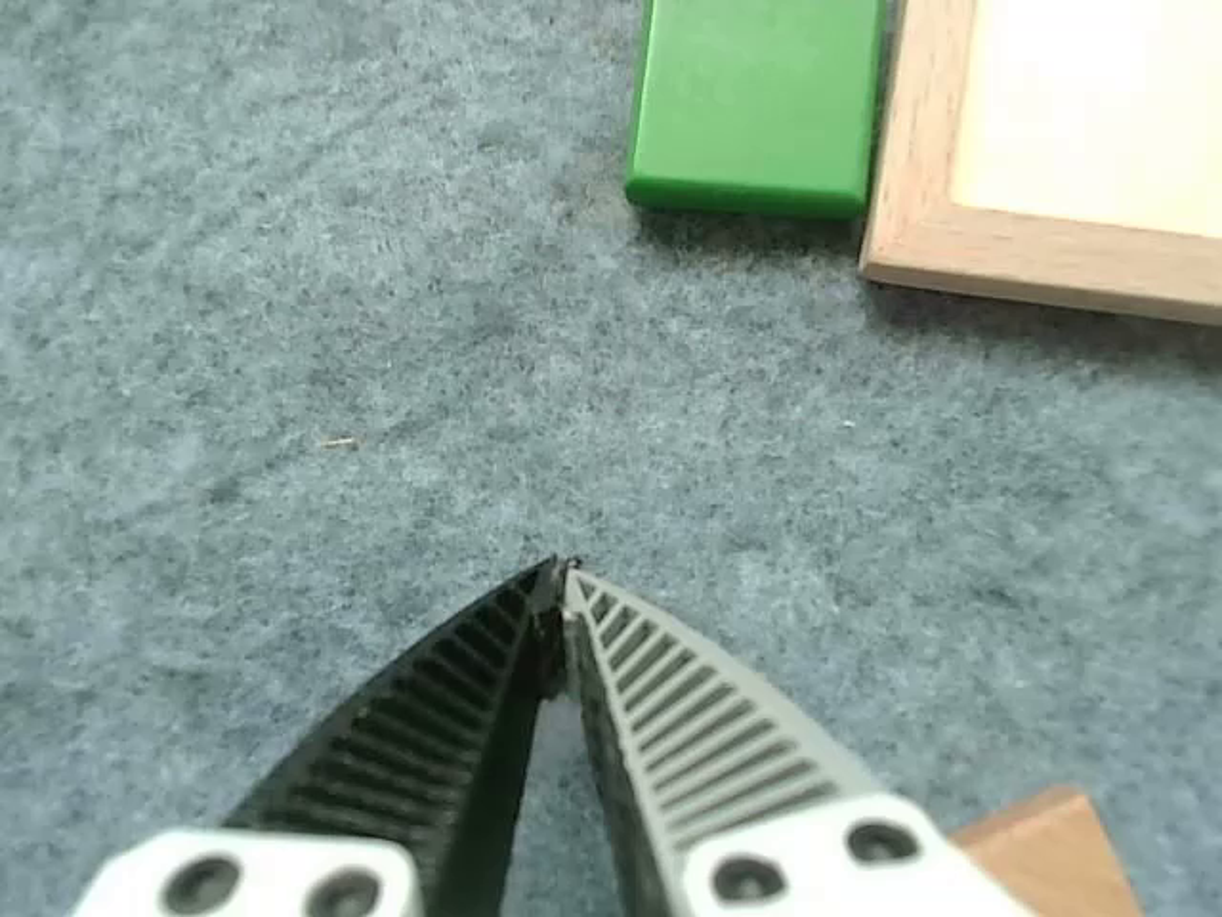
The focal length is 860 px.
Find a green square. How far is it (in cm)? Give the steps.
Location: (758, 100)
Edge pixels: (635, 97), (877, 111)
Size in the image = sqrt((877 - 635)^2 + (111 - 97)^2) = 242 px
Real size: about 3.5 cm
Distance from the camera = focal length * real size / size in the image = 860 * 3.5 / 242 = 12.4 cm
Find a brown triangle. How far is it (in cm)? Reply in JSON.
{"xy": [1041, 849], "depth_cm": 11.3}
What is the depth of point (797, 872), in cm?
7.0
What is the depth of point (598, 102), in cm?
13.8
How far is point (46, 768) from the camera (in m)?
0.140
